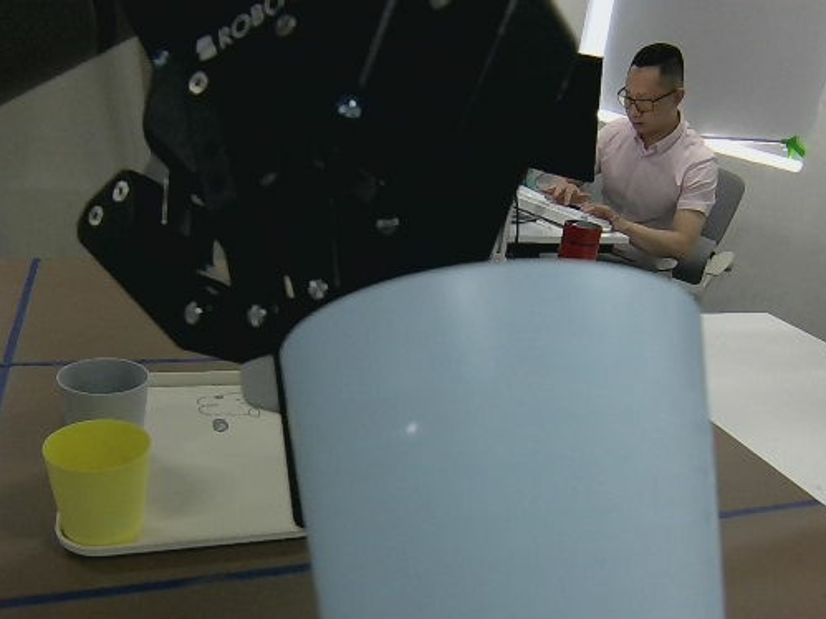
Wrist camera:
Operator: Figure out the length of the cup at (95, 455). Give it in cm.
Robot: 9.9
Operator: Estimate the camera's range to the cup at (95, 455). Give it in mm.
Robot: 615
